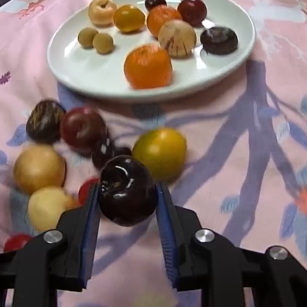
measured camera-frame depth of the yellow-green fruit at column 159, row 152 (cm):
16.7
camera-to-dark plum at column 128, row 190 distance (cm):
10.6
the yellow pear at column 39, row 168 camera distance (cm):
18.2
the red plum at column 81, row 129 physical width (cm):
3.8
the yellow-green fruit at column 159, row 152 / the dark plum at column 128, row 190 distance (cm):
6.5
